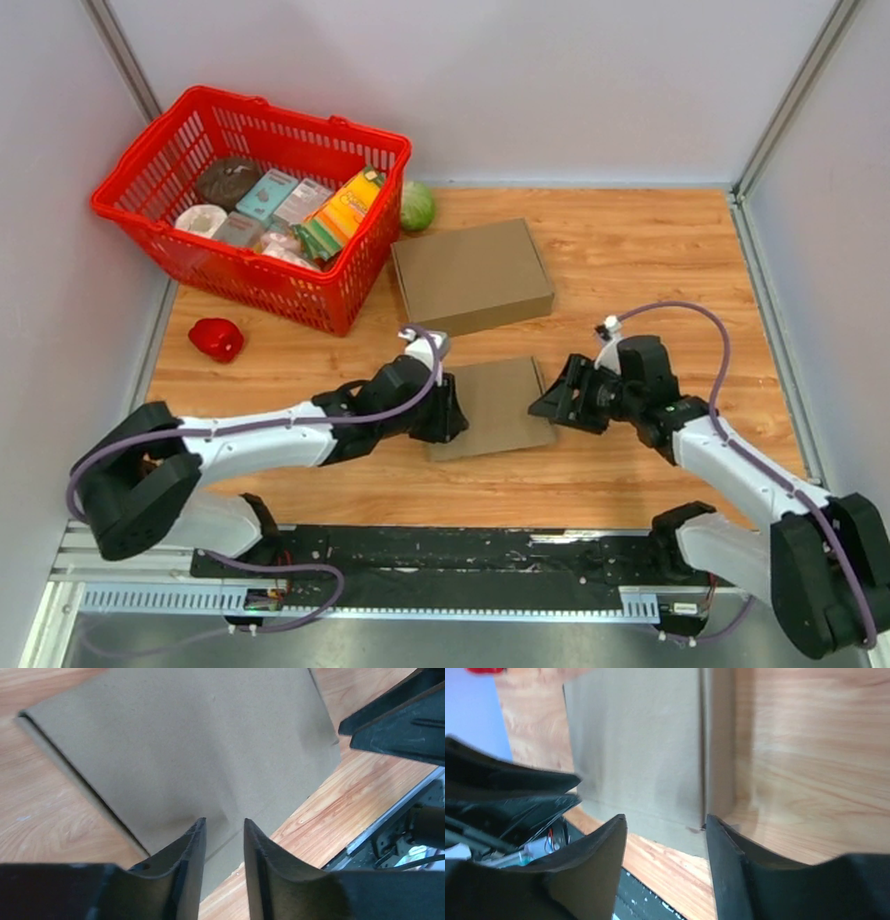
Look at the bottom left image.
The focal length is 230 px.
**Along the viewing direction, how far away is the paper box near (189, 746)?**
170 mm

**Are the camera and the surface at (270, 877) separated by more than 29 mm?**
yes

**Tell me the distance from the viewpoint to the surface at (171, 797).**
170 mm

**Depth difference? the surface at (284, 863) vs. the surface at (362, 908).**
51 mm

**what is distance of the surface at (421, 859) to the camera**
368 mm

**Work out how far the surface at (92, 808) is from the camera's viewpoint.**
161 mm

